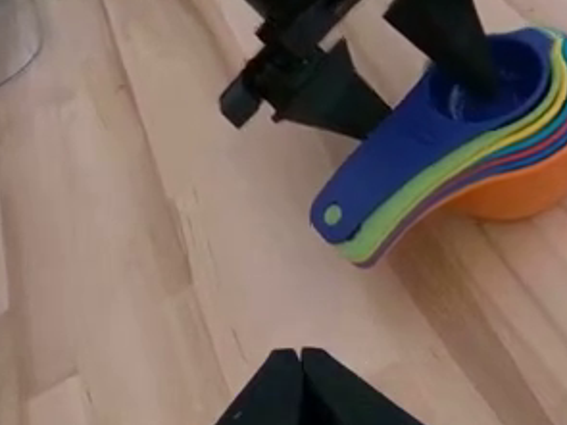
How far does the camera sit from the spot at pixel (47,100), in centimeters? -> about 55.2 cm
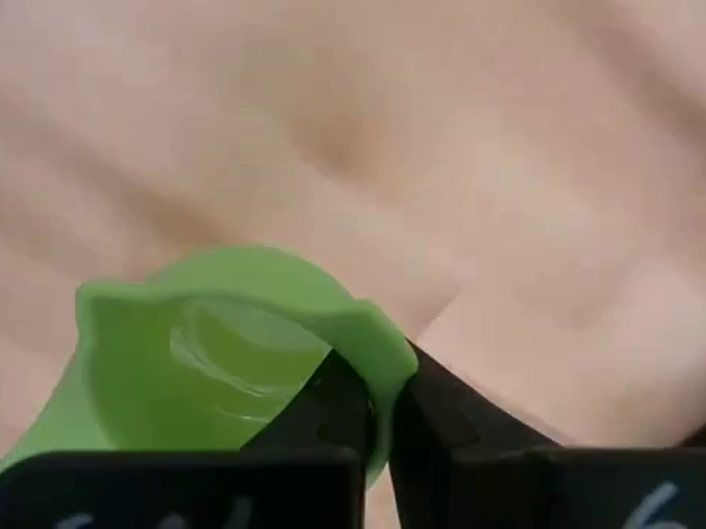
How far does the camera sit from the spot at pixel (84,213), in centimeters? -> about 17.0 cm
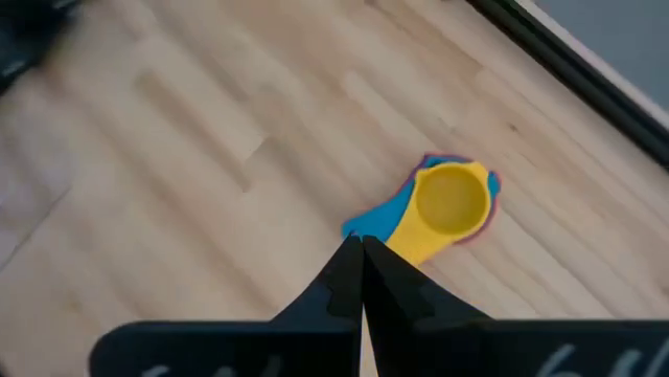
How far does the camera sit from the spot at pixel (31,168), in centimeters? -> about 43.5 cm
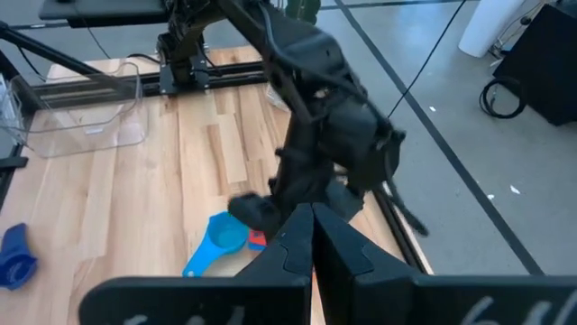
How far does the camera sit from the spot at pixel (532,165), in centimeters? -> about 176.9 cm
